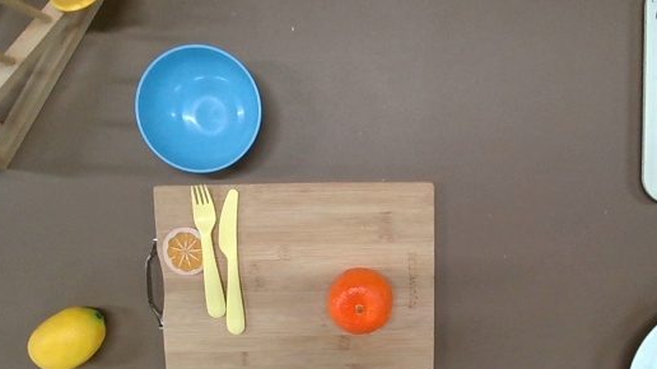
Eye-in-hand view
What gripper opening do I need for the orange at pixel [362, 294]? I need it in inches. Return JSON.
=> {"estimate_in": 2.8}
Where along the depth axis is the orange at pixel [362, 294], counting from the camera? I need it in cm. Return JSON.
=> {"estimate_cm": 53.6}
